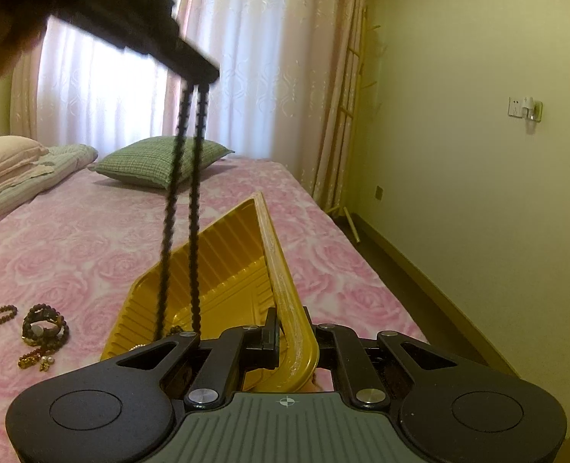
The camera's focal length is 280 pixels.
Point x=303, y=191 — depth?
87.8 centimetres

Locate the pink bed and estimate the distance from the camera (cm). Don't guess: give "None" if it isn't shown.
x=77, y=240, 48.5 centimetres

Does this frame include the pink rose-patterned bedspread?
yes

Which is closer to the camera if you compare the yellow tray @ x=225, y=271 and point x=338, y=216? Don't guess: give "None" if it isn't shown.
the yellow tray @ x=225, y=271

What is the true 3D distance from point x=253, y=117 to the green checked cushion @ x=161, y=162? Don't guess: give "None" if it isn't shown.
110.7 centimetres

